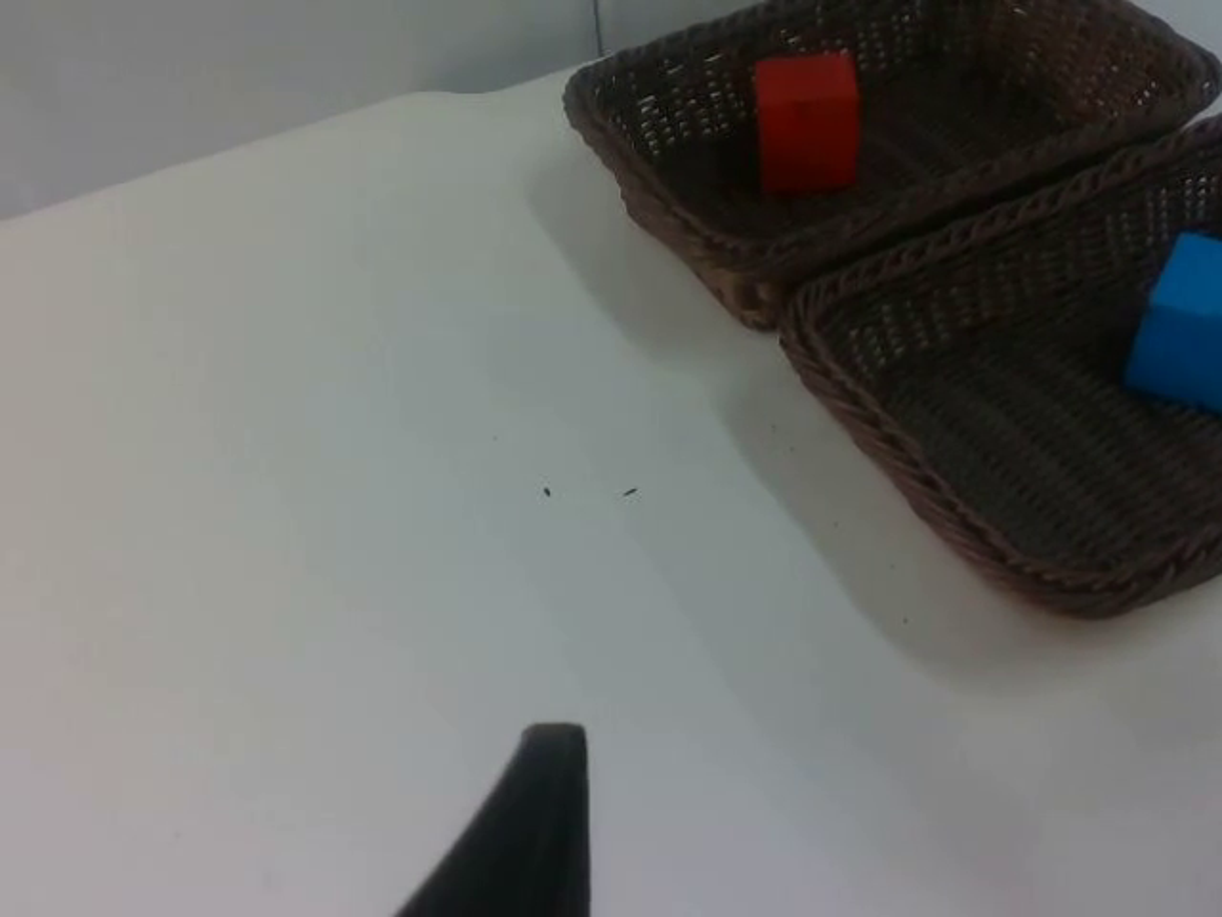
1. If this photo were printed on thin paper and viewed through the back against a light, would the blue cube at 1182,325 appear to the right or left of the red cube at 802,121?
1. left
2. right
1. left
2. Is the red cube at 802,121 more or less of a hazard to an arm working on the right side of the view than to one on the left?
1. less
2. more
2. more
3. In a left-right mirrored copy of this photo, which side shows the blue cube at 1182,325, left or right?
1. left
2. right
1. left
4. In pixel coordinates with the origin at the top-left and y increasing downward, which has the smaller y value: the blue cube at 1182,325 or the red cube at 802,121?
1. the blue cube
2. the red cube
2. the red cube
